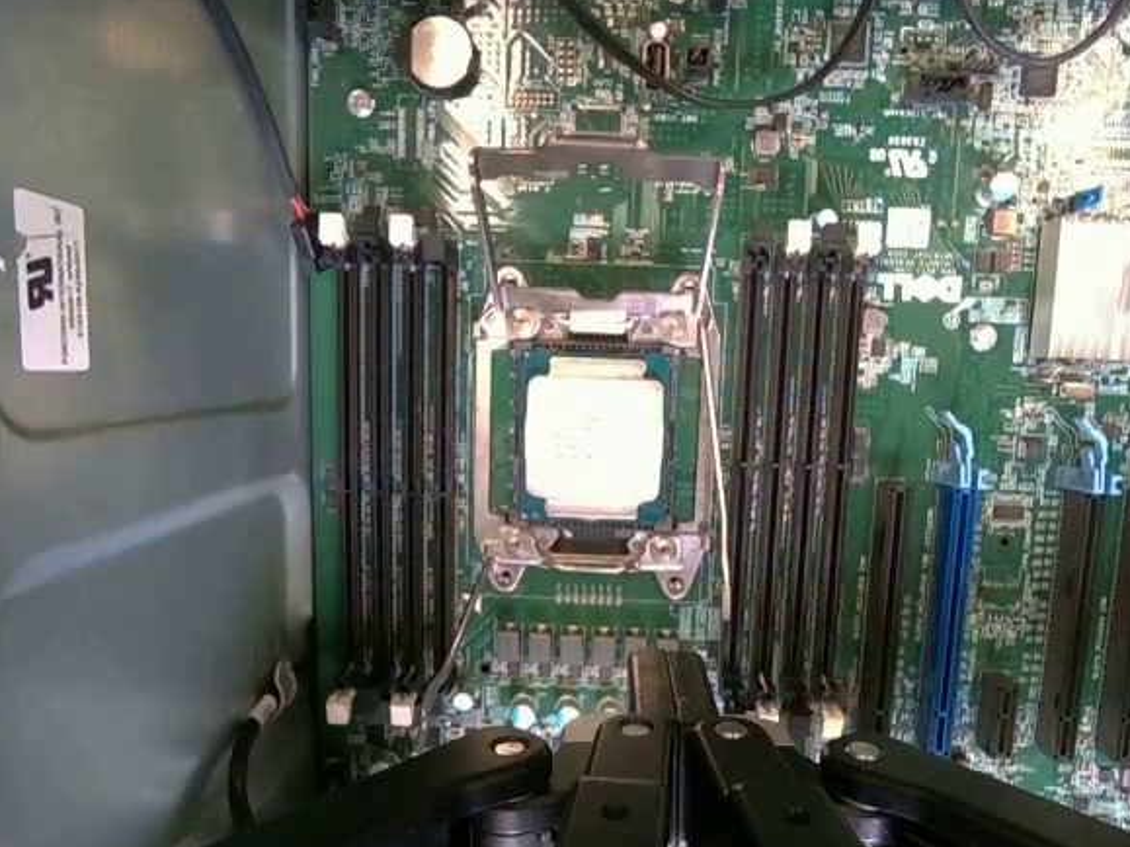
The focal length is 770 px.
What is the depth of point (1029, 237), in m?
0.236
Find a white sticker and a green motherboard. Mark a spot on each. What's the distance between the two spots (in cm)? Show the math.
White sticker: at (53, 225), depth ≈ 13.4 cm
Green motherboard: at (894, 420), depth ≈ 24.4 cm
Offset in the image plane ≈ 19.1 cm
Depth offset = 24.4 − 13.4 = 11.0 cm
Distance = √(offset in the image plane² + depth offset²) = √(19.1² + 11.0²) = 22.0 cm
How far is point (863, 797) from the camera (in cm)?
9.9
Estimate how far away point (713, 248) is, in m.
0.237
